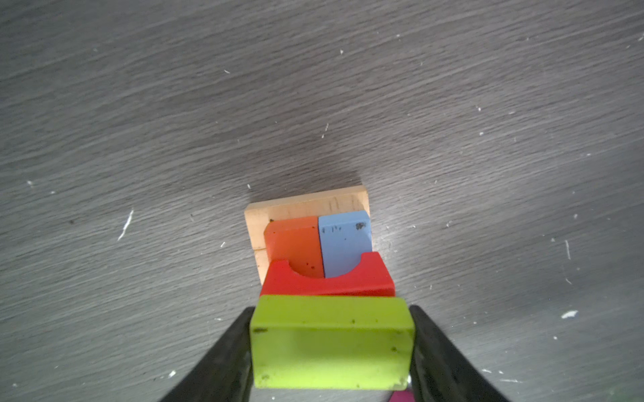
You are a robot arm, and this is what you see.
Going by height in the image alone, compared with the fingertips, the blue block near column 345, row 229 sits higher.
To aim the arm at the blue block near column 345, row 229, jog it 11 millimetres to the right and 15 millimetres up.
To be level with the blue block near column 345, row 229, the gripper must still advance 41 millimetres.
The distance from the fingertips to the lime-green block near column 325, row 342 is 13 millimetres.
